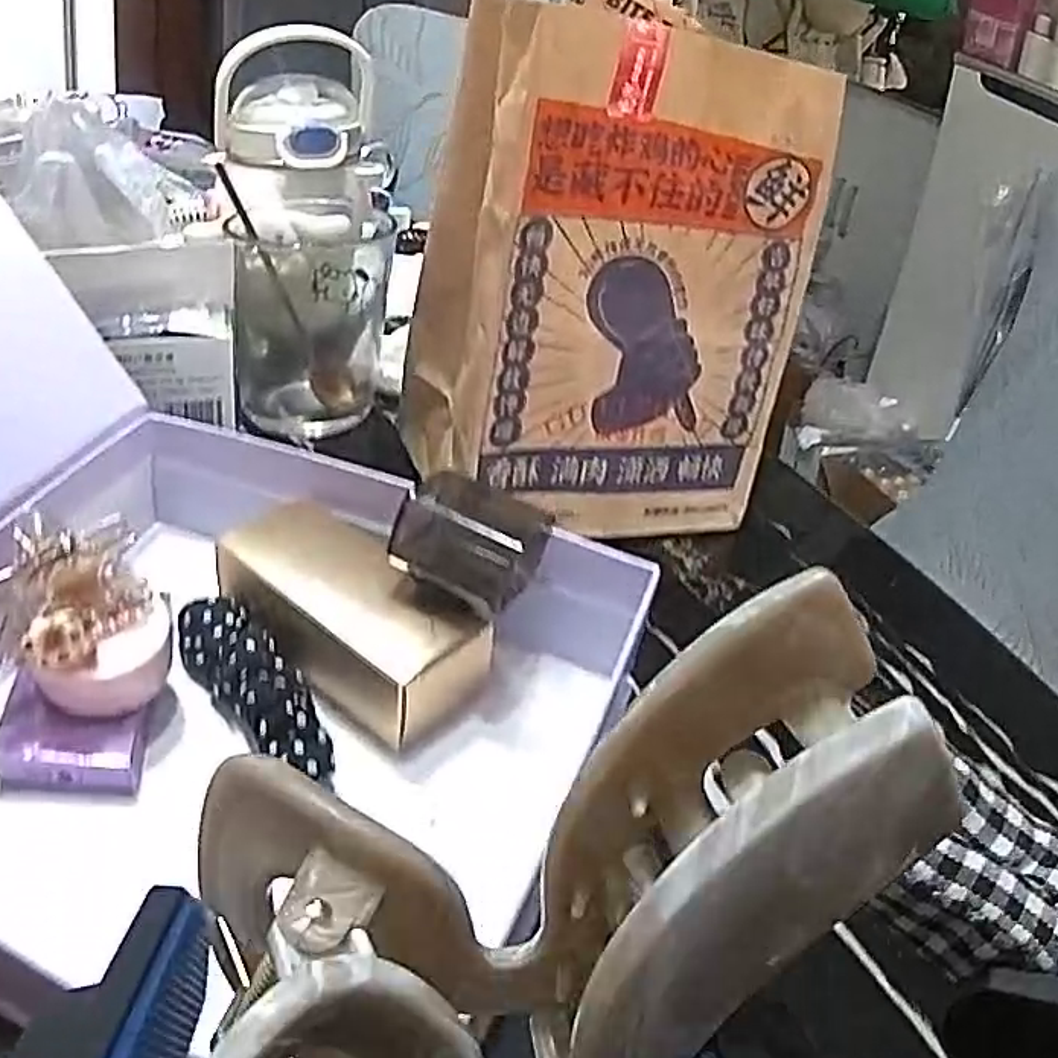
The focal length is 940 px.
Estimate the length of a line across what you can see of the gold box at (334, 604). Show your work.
Real size ≈ 10.6 cm
Edge pixels: (239, 529), (463, 706)
Size in pixels = √((463 - 239)² + (706 - 529)²) = 285 px
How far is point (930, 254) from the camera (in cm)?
144.7
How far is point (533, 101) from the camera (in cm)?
28.0
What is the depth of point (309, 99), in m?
0.463
